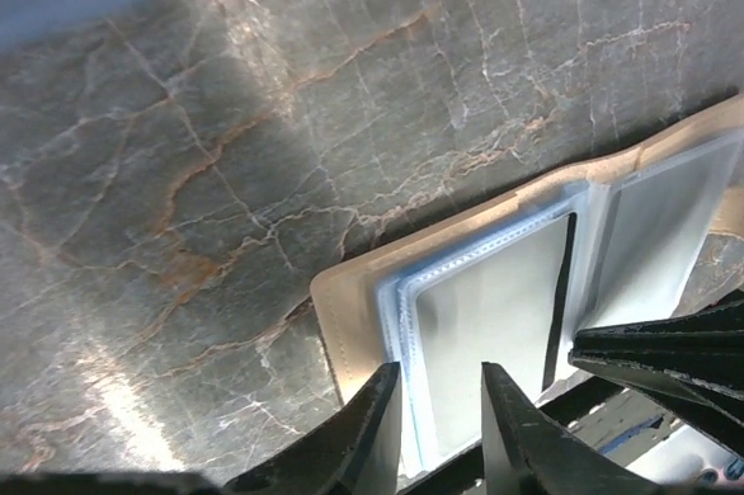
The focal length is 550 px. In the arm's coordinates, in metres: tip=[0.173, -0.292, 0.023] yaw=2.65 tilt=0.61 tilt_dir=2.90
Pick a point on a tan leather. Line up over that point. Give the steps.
Tan leather: pixel (343, 286)
Where the gripper would land: (418, 348)
Error right in the picture ~ -0.018 m
Error up in the picture ~ 0.029 m
Picture right, in the arm's axes = (cos(yaw), sin(yaw)) = (cos(2.65), sin(2.65)) = (-0.882, 0.472)
Picture up, in the arm's axes = (-sin(yaw), cos(yaw)) = (-0.472, -0.882)
Move = error right * picture right + error up * picture up = -0.018 * (-0.882, 0.472) + 0.029 * (-0.472, -0.882) = (0.002, -0.034) m
Goal = tip + move = (0.173, -0.292) + (0.002, -0.034) = (0.175, -0.326) m
Length of the move = sqrt(0.002**2 + (-0.034)**2) = 0.034 m
Lined up before the move (within 0.02 m)? 0.034 >= 0.02, so no
